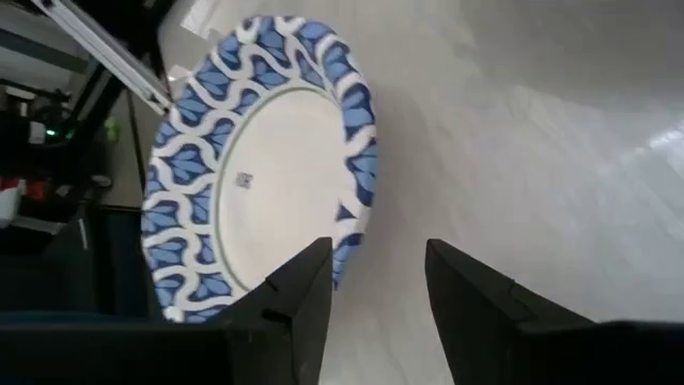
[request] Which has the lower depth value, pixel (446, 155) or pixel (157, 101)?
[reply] pixel (446, 155)
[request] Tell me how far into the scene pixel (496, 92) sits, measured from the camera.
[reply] 0.151 m
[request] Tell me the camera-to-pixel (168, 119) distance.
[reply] 0.228 m
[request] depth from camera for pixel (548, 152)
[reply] 0.134 m
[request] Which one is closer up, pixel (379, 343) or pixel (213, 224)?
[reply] pixel (379, 343)
